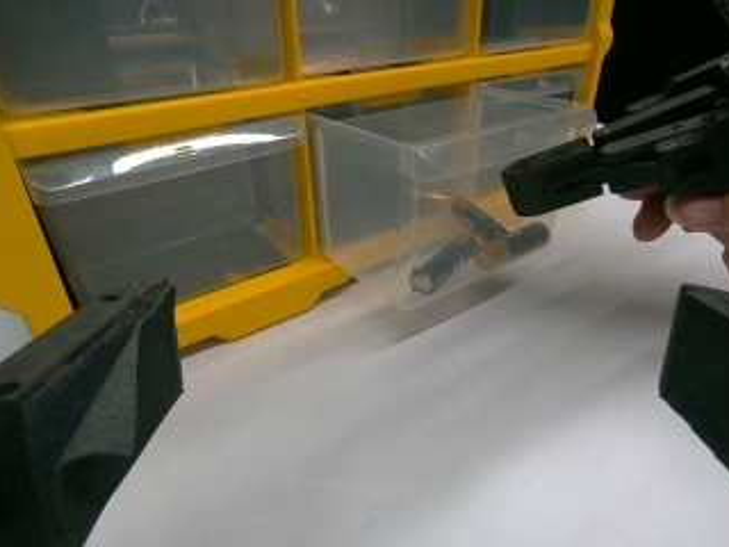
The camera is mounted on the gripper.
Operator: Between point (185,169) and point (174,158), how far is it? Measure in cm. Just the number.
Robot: 0.7
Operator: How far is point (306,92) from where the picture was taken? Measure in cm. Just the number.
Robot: 23.4
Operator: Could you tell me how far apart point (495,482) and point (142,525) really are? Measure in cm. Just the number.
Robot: 12.8
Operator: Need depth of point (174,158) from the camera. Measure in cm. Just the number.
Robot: 20.2
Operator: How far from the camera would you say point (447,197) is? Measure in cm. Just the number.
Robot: 21.7
